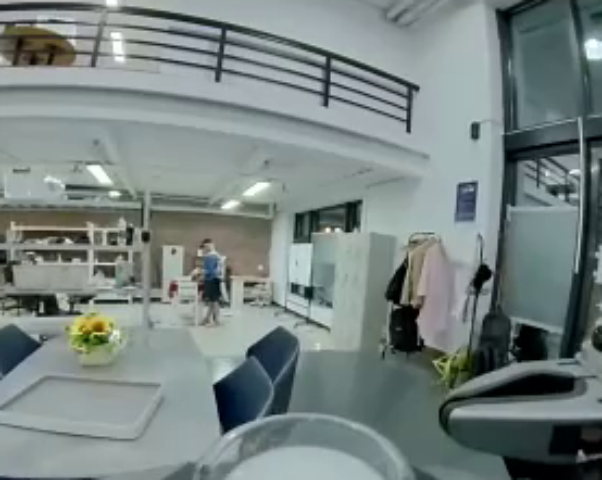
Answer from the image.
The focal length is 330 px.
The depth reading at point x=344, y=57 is 4.11 m.
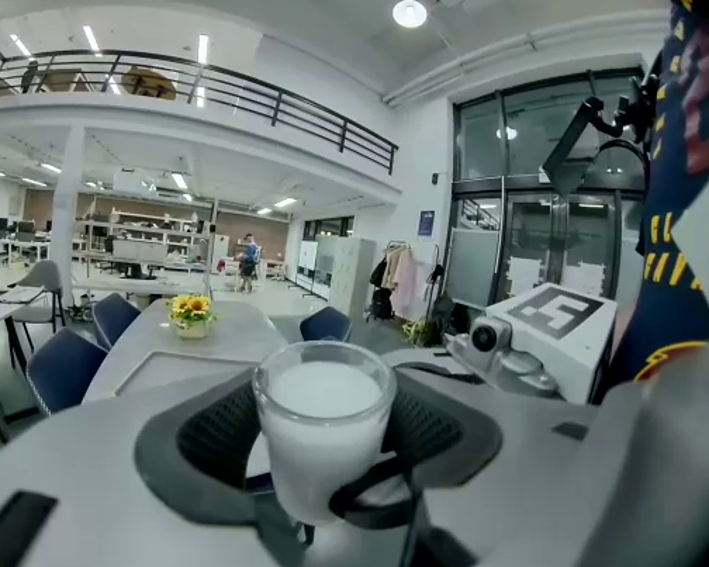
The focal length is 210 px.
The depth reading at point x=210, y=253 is 2.49 m.
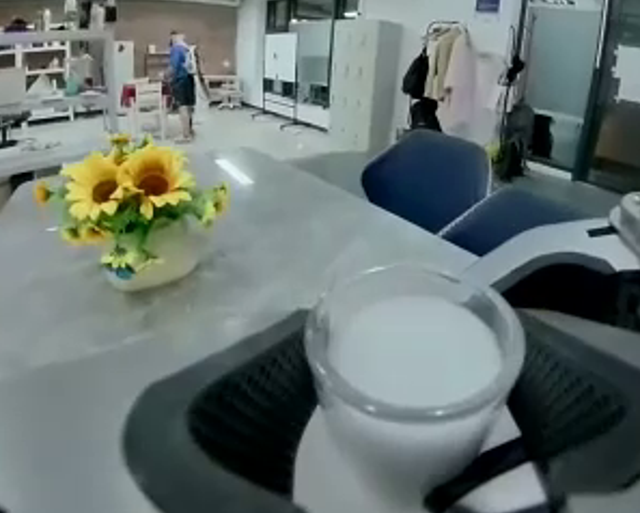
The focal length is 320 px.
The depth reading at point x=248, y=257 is 0.51 m.
